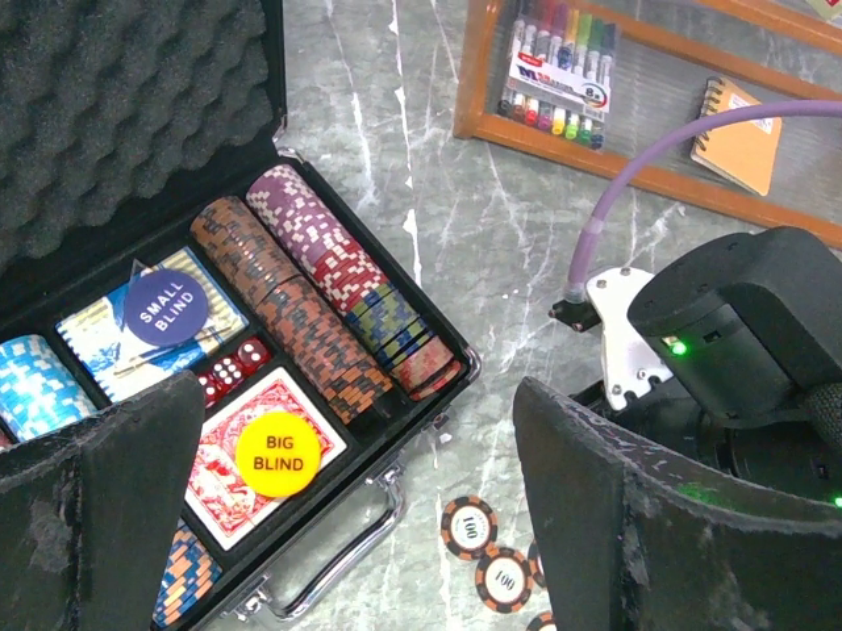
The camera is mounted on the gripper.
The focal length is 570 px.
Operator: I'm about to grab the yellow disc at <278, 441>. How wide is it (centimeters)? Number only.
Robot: 4.8
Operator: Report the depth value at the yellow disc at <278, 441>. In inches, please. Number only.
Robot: 13.0
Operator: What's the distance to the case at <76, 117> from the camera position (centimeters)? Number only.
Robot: 28.3
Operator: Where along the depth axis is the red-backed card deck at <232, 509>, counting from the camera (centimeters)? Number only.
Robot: 32.1
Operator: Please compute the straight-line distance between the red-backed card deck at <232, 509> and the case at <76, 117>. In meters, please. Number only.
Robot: 0.223
